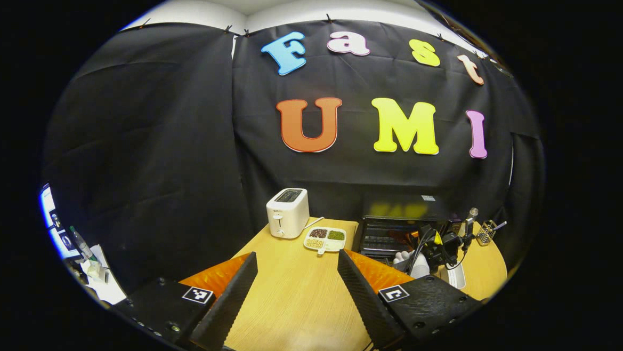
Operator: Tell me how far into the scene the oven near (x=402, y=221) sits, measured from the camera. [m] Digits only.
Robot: 0.38
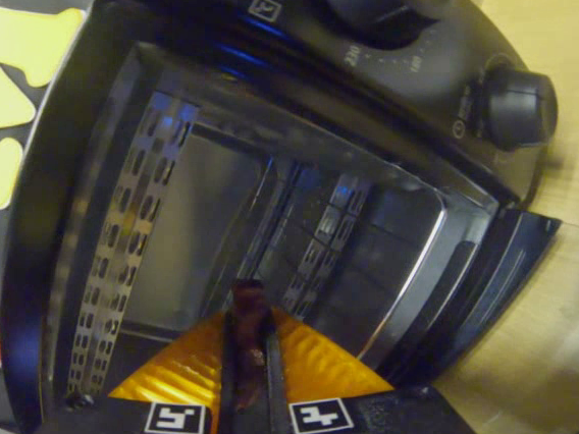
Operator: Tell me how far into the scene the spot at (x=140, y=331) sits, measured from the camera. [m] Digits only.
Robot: 0.37
